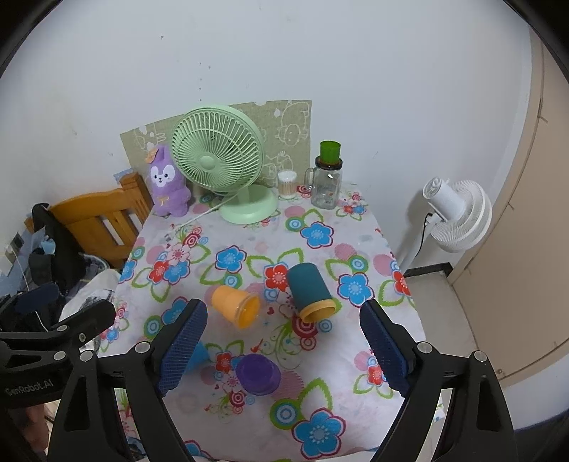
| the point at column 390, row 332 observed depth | 3 in |
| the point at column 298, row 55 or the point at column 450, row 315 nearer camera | The point at column 298, row 55 |
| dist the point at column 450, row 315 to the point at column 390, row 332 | 58 in |
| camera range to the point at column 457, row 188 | 23 in |
